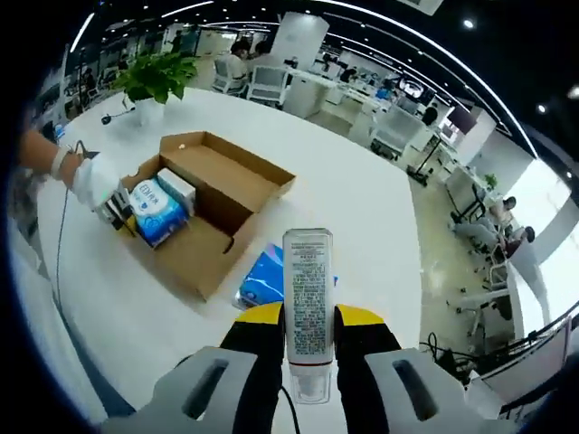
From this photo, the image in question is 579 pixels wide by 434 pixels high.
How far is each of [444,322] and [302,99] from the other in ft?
11.910

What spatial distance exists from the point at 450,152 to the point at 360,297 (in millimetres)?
3517

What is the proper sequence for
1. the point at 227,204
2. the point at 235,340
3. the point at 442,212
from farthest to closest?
the point at 442,212, the point at 227,204, the point at 235,340

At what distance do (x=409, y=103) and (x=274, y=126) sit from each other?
283.4cm

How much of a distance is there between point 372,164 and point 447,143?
2.777 metres

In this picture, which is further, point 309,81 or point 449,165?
point 449,165

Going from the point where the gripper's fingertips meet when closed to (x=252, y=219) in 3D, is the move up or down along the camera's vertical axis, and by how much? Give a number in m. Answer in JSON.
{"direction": "up", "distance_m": 0.057}

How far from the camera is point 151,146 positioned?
45.3 centimetres

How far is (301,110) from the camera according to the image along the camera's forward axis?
9.331 feet

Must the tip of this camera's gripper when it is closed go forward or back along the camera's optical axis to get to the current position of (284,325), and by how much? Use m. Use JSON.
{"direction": "back", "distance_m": 0.032}

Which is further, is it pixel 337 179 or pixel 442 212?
pixel 442 212

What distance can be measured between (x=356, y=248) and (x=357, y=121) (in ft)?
9.186

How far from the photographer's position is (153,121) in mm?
553

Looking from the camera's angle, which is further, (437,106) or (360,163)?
(437,106)

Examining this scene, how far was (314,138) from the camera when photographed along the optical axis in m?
0.770

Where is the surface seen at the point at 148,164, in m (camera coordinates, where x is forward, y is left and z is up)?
(0.307, 0.337, 0.124)

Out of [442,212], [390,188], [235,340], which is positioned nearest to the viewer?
[235,340]

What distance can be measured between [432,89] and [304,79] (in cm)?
209.2

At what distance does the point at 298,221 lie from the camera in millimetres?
440

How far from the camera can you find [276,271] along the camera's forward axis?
0.271 meters

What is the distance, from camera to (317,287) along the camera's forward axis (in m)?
0.098

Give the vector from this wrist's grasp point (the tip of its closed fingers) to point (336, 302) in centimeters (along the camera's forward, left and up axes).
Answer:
(20.8, -5.5, -10.0)

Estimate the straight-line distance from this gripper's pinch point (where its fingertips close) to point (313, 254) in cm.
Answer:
4.5

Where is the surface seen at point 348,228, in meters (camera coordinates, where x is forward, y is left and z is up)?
(0.475, -0.118, -0.020)

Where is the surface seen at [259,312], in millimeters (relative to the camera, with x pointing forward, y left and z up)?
(89, 22, -47)

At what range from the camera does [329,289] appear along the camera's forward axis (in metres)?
0.099

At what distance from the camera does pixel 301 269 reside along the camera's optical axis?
0.100m
